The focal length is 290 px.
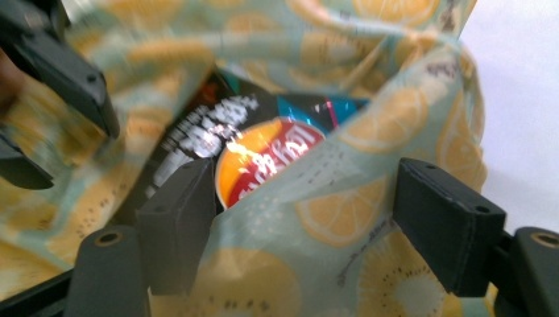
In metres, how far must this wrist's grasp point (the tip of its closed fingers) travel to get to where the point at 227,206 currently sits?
0.032

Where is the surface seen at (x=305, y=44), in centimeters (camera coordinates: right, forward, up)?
(1.6, 17.2, 6.9)

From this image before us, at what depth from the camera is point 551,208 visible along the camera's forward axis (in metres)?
0.173

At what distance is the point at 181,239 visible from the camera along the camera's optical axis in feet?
0.213

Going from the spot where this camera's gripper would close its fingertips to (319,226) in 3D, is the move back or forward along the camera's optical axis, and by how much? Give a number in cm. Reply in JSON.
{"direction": "back", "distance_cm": 3.4}

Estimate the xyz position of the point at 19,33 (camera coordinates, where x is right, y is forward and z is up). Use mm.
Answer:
(-100, 109, 48)

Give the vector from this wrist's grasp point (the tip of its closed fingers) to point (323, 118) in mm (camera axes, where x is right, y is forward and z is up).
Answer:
(14, 36, 27)

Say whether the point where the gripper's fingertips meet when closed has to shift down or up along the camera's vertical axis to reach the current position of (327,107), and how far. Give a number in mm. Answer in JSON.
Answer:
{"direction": "up", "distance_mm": 33}

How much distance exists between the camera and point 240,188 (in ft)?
0.412

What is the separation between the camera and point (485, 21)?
0.289 meters

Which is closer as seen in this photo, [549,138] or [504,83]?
[549,138]

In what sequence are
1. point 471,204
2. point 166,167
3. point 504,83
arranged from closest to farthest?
point 471,204 < point 166,167 < point 504,83

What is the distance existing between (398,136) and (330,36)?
105 mm

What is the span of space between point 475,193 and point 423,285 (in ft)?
0.144

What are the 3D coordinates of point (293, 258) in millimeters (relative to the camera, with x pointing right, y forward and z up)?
(4, 74, -26)

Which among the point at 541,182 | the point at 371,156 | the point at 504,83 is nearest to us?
the point at 371,156

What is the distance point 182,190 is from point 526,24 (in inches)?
14.14

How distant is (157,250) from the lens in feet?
0.206

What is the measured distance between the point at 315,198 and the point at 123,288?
0.050 metres

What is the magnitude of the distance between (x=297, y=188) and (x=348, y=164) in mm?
17

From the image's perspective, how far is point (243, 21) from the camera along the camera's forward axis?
0.177 meters

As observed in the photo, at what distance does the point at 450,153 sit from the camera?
0.102m

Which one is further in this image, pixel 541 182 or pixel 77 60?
pixel 541 182

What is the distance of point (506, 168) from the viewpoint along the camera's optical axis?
19.3cm

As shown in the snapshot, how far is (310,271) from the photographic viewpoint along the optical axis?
0.075 metres

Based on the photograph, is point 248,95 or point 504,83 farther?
point 504,83
